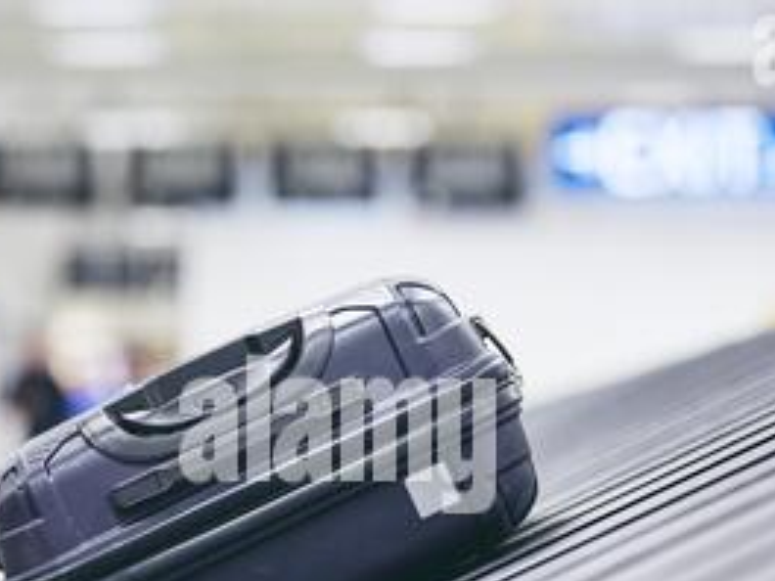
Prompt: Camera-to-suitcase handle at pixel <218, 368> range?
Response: 3.30 m

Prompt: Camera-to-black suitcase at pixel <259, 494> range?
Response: 3.22 m

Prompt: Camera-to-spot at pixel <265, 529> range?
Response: 3.22 m

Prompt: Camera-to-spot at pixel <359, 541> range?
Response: 3.27 m

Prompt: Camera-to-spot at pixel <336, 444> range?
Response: 3.24 m

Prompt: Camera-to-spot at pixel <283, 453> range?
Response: 3.23 m

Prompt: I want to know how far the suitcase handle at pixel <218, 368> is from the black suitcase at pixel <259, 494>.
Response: 0.18 m

